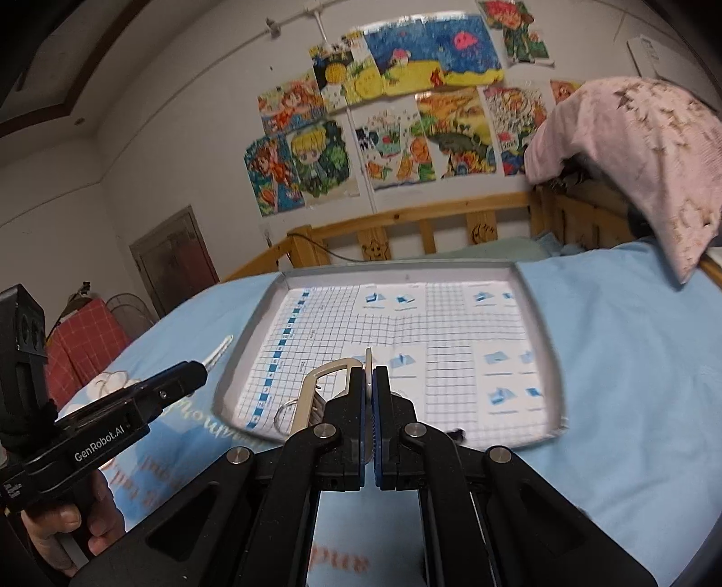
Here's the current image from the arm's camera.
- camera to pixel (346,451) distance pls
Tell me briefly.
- The depth of pixel (346,451) is 74 millimeters.
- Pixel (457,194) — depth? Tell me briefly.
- In camera coordinates, pixel (457,194) has a depth of 1011 millimeters.
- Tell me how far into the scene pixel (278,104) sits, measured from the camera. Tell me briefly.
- The picture puts pixel (278,104) at a depth of 965 millimeters.
